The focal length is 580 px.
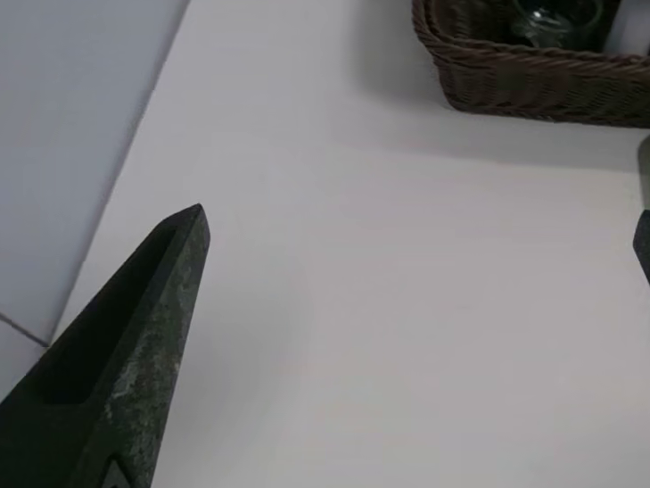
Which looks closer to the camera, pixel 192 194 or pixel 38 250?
pixel 38 250

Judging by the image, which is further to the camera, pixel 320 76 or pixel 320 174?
pixel 320 76

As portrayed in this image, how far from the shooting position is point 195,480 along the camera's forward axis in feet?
1.174

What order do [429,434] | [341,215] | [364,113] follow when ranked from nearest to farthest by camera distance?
[429,434], [341,215], [364,113]

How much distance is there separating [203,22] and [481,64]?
29.4cm

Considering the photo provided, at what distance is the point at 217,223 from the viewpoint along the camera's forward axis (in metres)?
0.448

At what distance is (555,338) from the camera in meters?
0.382

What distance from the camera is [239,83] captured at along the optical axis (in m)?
0.519

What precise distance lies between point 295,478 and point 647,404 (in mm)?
231

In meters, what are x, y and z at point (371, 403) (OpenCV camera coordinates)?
(0.031, 0.103, 0.372)

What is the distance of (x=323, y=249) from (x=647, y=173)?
0.271 metres

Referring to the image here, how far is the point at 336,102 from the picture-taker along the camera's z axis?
50.2 cm

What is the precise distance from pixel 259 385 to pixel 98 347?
0.304 metres

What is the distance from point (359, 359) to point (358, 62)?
0.917 feet

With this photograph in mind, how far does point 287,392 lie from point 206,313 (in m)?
0.083

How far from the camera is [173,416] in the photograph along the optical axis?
378mm

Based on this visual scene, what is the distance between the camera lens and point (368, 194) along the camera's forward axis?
1.482 feet

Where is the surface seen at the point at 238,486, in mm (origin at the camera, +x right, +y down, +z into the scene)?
(-52, 147, 354)

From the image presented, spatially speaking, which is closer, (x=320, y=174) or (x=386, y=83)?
(x=320, y=174)

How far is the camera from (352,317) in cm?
40.2

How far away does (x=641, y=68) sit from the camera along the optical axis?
369 mm

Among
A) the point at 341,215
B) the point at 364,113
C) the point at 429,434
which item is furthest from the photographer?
the point at 364,113

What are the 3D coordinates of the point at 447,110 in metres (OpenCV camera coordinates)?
(0.106, -0.116, 0.489)
